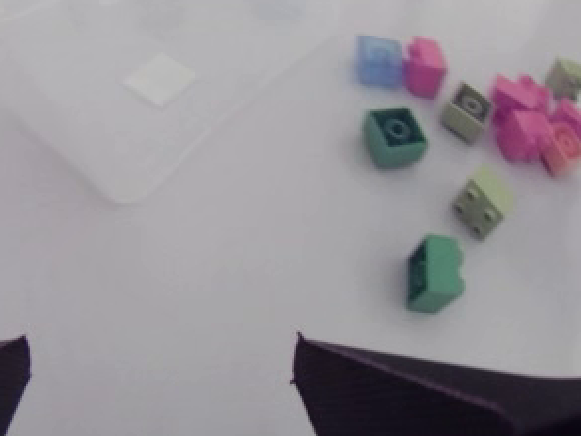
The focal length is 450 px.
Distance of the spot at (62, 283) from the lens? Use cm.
22.4
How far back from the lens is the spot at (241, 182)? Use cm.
26.8
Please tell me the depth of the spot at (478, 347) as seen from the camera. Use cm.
23.8
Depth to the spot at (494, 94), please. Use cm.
30.0
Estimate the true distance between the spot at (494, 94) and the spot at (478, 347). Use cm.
17.5
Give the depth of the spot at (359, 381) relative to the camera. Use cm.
8.2
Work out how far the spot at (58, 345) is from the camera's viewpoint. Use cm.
20.8
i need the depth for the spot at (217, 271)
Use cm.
23.9
